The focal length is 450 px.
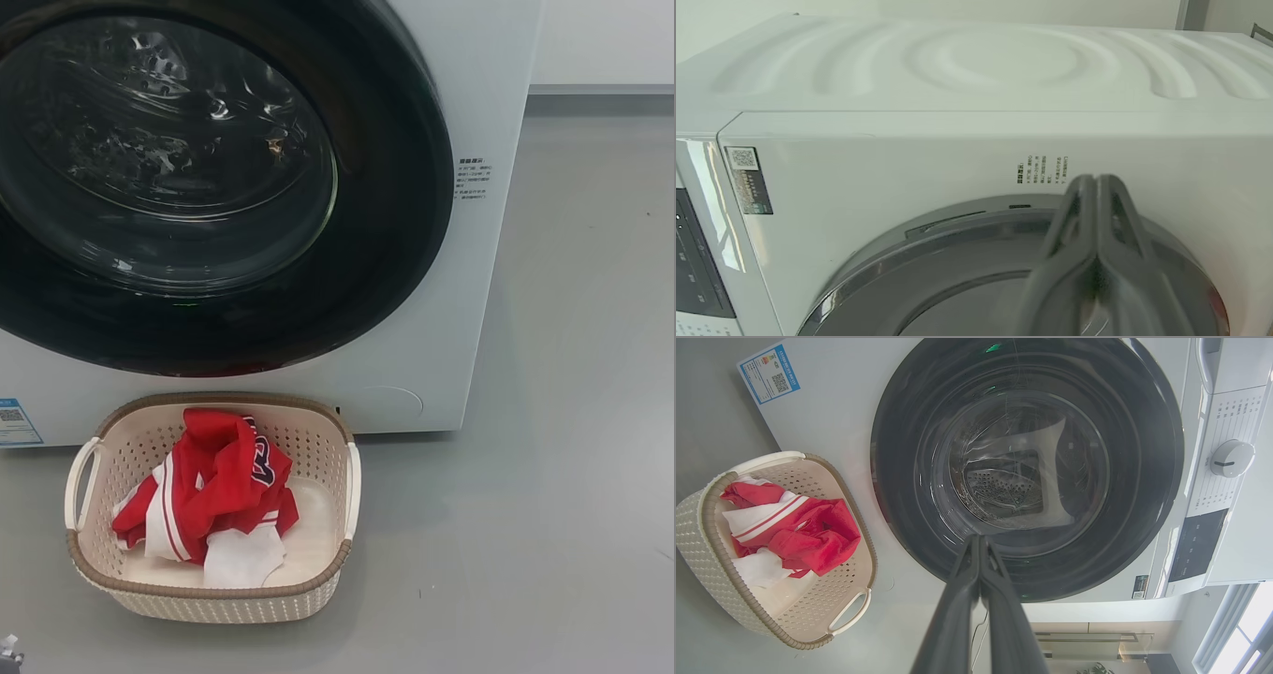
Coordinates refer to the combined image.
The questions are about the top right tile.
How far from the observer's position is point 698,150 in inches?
13.30

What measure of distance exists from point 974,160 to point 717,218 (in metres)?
0.189

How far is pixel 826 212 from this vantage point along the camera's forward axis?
1.136 feet

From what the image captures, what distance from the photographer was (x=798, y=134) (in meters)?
0.325

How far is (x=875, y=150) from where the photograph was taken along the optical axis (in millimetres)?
322

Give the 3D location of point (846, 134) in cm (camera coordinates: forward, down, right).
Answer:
(32.1, -2.2, -8.2)

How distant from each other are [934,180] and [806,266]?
0.405 feet

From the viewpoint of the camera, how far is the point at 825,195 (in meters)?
0.341

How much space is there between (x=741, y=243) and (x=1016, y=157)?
0.215 meters

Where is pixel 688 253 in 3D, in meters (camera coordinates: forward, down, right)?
(0.394, 0.064, -0.213)

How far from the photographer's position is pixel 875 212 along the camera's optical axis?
0.343 m

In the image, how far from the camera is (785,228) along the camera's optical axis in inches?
14.28

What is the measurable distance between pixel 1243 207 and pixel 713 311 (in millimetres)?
438

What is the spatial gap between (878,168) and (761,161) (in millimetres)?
75

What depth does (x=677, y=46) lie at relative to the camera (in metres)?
0.859

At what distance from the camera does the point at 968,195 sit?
0.330 metres

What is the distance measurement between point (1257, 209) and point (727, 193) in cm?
39.5

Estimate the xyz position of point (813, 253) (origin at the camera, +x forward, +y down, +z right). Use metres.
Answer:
(0.365, 0.062, -0.114)
